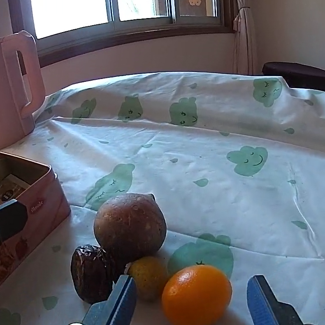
The brown passion fruit @ (x=130, y=227) is at a depth of 15 cm.
The photo places pixel (x=173, y=223) at a depth of 19 cm.
Looking at the orange @ (x=196, y=302) and the small yellow-green fruit @ (x=148, y=275), the camera sits closer to the orange.
